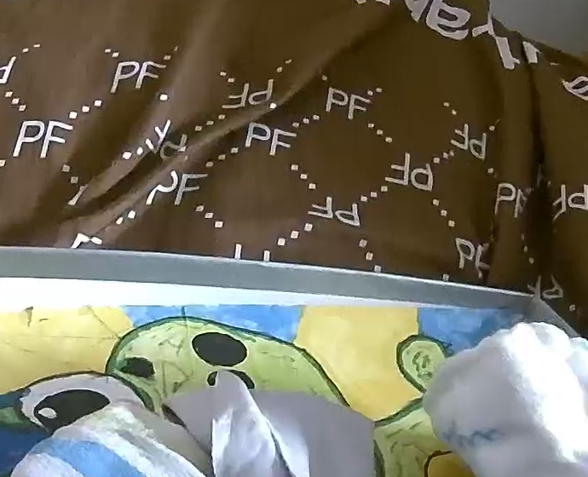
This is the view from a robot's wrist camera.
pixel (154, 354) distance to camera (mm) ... 277
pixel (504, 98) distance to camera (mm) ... 502
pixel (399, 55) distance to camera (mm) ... 497
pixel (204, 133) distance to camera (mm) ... 391
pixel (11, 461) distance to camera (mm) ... 202
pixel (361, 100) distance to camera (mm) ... 460
